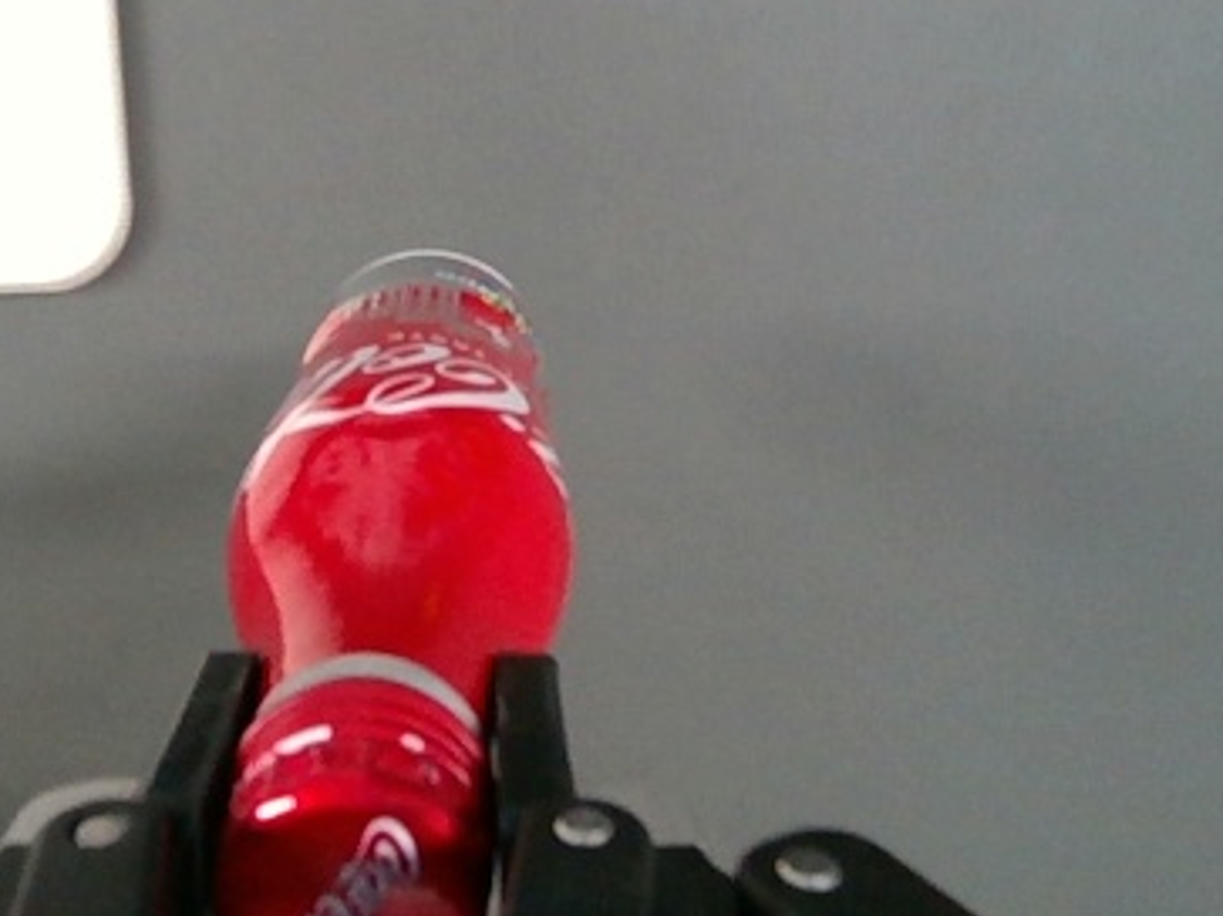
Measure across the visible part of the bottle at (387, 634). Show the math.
Physical size ≈ 4.1 cm
Edges: (237, 630), (551, 639)
Apparent size = sqrt((551 - 237)^2 + (639 - 630)^2) = 314 px
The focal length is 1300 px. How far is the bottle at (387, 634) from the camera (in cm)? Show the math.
Depth = focal length * physical size / apparent size = 1300 * 4.1 / 314 = 17.0 cm
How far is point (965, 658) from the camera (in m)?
0.520
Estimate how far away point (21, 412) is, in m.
0.523
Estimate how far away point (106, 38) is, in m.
0.499
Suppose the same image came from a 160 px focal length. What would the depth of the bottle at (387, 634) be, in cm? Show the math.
Depth = focal length * physical size / apparent size = 160 * 4.1 / 314 = 2.1 cm
